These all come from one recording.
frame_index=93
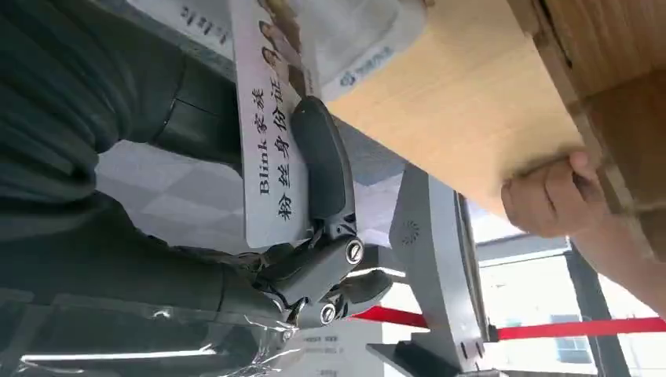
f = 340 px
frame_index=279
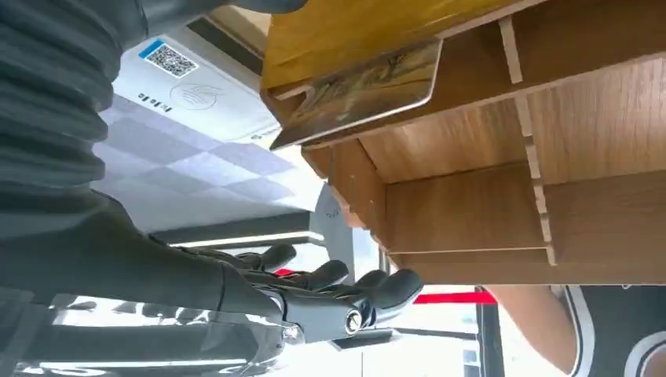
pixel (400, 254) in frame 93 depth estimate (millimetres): 1246
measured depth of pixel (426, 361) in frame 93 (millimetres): 1122
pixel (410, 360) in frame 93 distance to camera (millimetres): 1139
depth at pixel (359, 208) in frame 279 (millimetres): 211
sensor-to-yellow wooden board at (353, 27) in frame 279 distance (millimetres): 135
